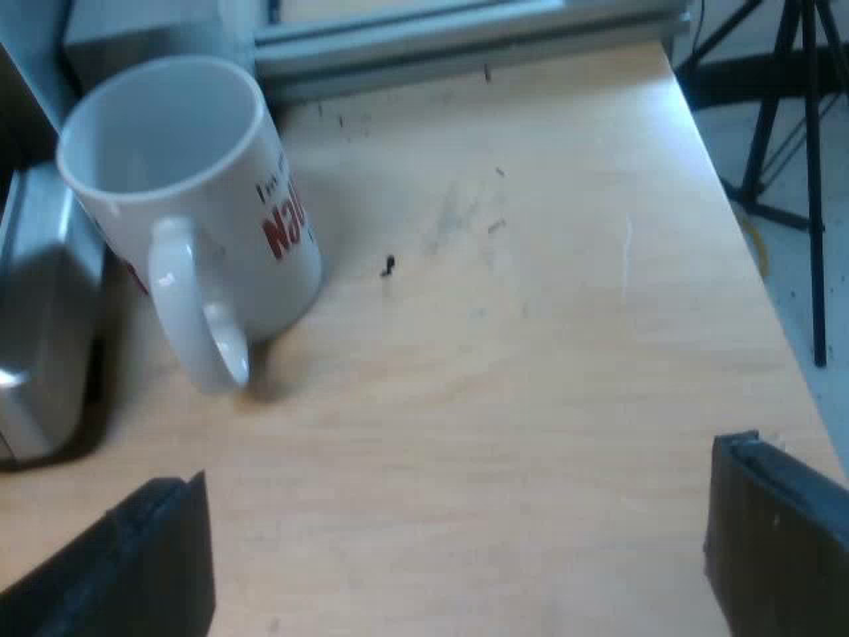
Prompt: How long is the white mug at pixel (169, 153) in actual size? (in cm)
Response: 12.4

Prompt: How wide is the white mug at pixel (169, 153), for grasping purposes? (in cm)
Response: 7.5

Prompt: Which one's nearer, the handle at pixel (207, 339) or the white mug at pixel (169, 153)?
Response: handle

